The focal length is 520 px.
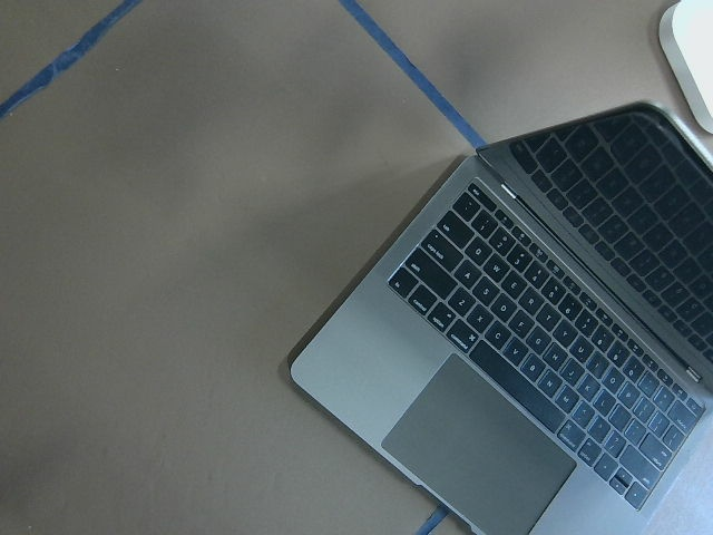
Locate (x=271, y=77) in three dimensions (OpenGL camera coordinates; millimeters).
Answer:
(-59, 134, -359)

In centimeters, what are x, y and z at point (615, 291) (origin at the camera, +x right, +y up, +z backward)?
(20.1, -1.6, -40.2)

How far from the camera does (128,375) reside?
1.089ft

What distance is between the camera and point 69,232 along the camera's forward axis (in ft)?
1.07

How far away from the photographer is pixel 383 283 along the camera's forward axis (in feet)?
1.22

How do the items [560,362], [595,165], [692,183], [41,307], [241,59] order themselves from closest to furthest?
1. [692,183]
2. [595,165]
3. [41,307]
4. [241,59]
5. [560,362]

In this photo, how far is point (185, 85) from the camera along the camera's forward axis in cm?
34.6

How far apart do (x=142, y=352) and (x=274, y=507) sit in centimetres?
13.7

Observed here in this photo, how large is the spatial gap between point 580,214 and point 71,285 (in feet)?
1.06

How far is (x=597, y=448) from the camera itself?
1.334 ft

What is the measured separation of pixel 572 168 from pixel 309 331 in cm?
19.5

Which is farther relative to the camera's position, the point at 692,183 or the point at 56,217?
the point at 56,217

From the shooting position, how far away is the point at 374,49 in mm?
378

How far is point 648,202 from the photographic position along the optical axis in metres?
0.25

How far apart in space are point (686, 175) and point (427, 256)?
19.0cm

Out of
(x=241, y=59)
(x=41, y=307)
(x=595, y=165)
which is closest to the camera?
(x=595, y=165)

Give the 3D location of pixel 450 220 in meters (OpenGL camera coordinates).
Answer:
(0.069, 0.037, -0.383)

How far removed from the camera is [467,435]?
382 millimetres

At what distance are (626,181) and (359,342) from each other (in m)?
0.20

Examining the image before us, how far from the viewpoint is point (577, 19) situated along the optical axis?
419 mm

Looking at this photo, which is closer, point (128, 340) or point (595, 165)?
point (595, 165)

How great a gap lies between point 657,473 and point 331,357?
28.9 centimetres

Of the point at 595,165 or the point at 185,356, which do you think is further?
the point at 185,356
